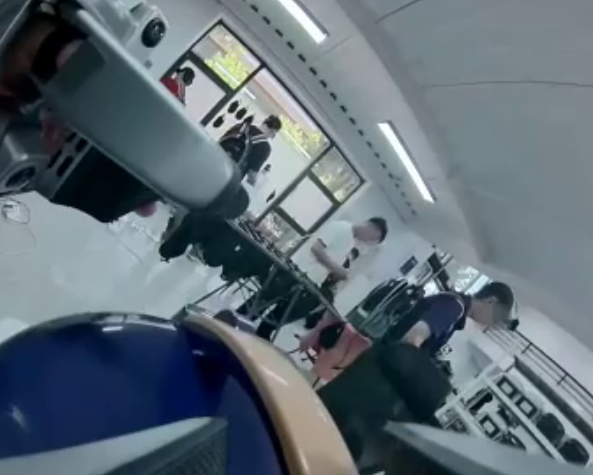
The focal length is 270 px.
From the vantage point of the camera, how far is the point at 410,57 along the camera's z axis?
200.3 cm

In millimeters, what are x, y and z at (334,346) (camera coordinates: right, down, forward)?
(307, 884, 2023)

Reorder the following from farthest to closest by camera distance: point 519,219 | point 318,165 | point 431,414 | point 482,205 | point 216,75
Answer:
point 318,165
point 216,75
point 482,205
point 519,219
point 431,414

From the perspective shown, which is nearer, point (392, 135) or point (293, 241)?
point (392, 135)

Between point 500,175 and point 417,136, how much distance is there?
39.06 inches

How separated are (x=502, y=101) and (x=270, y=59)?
122.91 inches

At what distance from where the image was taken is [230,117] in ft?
12.767

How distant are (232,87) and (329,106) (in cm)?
140.9

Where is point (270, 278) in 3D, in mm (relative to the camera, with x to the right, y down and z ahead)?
(-159, 244, 1612)

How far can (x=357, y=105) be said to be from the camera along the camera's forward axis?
11.113 ft

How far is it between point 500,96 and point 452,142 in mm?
847

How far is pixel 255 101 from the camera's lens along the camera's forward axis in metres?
3.863

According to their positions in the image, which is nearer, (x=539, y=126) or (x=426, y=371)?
(x=426, y=371)

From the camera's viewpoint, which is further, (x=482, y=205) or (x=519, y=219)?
(x=482, y=205)

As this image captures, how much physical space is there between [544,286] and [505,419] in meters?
1.635

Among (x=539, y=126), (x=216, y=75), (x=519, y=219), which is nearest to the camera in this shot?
(x=539, y=126)

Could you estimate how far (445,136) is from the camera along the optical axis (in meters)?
2.417

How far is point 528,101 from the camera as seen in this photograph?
135.4cm

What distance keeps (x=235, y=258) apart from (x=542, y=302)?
3.396 metres

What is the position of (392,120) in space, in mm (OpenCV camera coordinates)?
(1093, -1392, 2989)

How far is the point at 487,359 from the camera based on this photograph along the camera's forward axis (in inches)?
202.78

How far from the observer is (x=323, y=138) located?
4.268 metres

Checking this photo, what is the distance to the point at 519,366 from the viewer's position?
2.010 m
